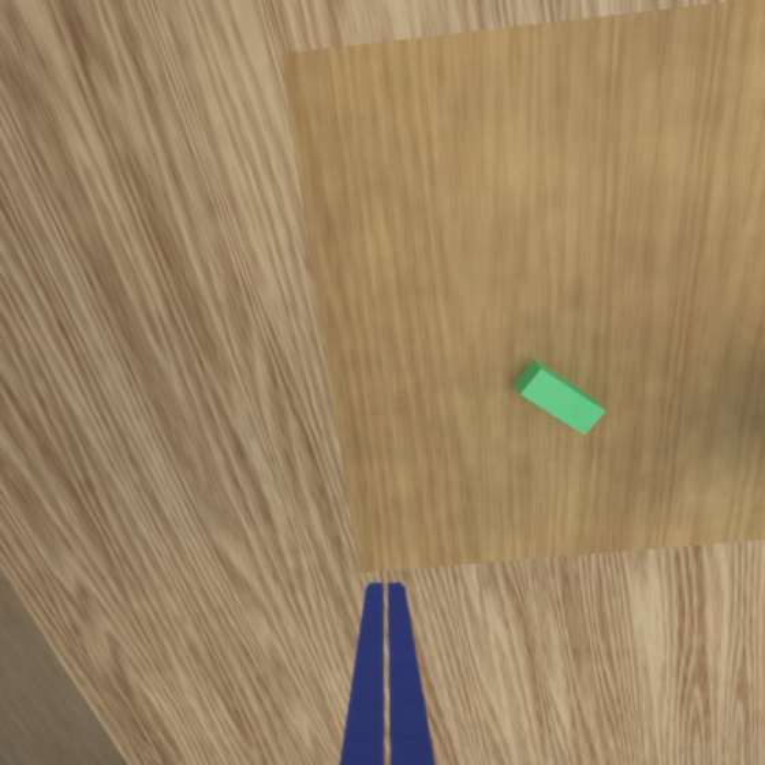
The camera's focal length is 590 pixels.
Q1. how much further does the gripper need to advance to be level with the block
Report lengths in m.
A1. 0.202

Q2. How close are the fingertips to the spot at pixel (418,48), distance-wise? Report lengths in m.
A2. 0.257

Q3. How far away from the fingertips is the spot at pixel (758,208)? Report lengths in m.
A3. 0.304

